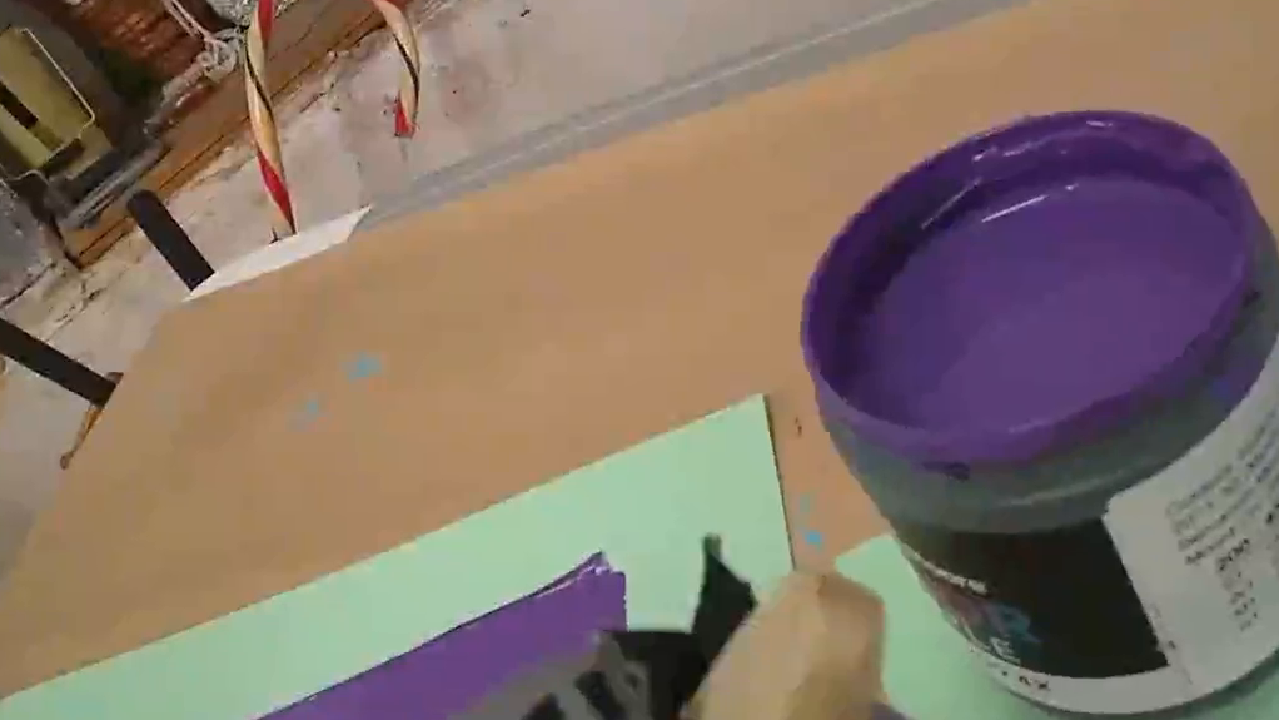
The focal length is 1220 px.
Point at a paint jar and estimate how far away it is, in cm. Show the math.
Position in the image: (1049, 347)
Edge pixels: (988, 132), (1166, 709)
Apparent size = √((1166 − 988)² + (709 − 132)²) = 604 px
True size ≈ 9.8 cm
Depth = focal length × true size / apparent size = 1220 × 9.8 / 604 = 19.8 cm
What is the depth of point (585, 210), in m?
0.414
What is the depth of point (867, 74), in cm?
38.7
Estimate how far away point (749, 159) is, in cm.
38.6
